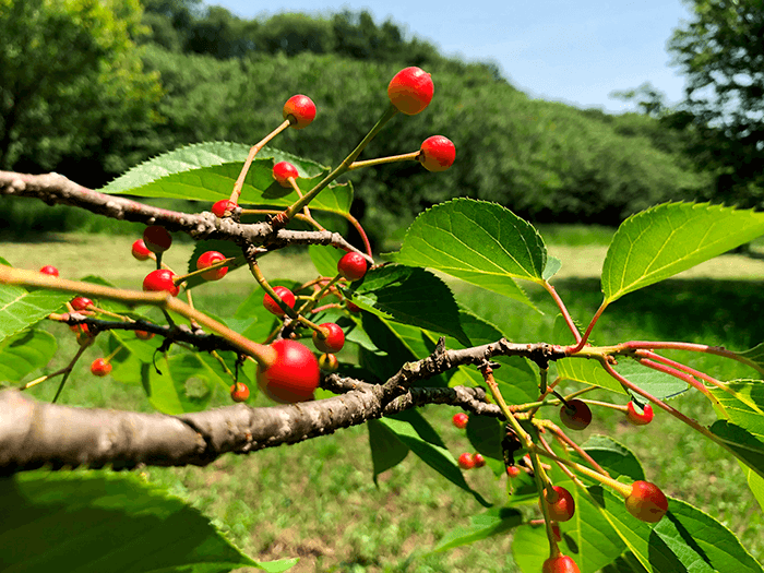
What's your best estimate of how long the fruit stem at (336, 170) is?
A: 4.9 cm
B: 3.5 cm
B: 3.5 cm
Which is the closer of the two, the red cherry at (289, 372) or the green leaf at (222, 177)?
A: the green leaf
B: the red cherry
B: the red cherry
